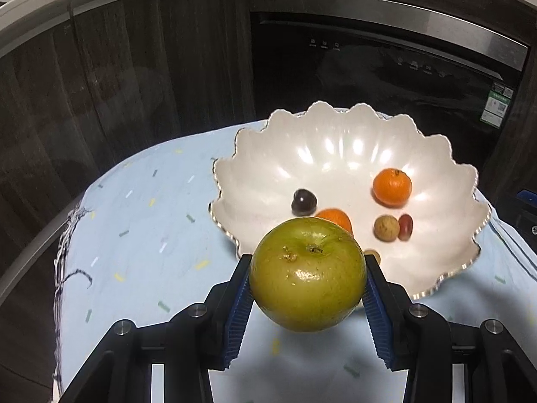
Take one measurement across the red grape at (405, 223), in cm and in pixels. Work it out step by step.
Real span ≈ 2.8 cm
Endpoints: (405, 241), (406, 214)
Span in pixels = √((406 − 405)² + (241 − 214)²) = 27 px
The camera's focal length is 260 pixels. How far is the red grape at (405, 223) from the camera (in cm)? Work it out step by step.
Distance from the camera = focal length × real span / span in pixels = 260 × 2.8 / 27 = 27.0 cm
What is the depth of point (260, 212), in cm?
28.0
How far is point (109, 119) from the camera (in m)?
0.371
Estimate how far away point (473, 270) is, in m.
0.237
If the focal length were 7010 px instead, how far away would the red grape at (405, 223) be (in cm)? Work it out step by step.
Distance from the camera = focal length × real span / span in pixels = 7010 × 2.8 / 27 = 727.0 cm
